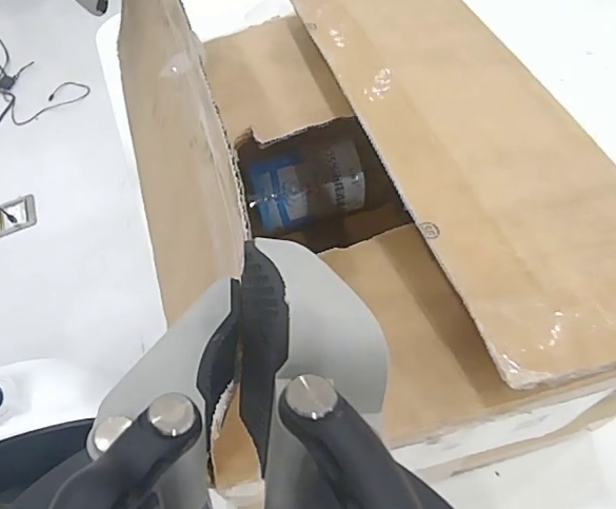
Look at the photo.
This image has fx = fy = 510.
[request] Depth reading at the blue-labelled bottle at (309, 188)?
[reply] about 16.1 inches
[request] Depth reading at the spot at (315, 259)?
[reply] about 4.7 inches
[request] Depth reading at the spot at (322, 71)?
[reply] about 13.2 inches
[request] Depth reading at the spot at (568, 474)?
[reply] about 13.4 inches
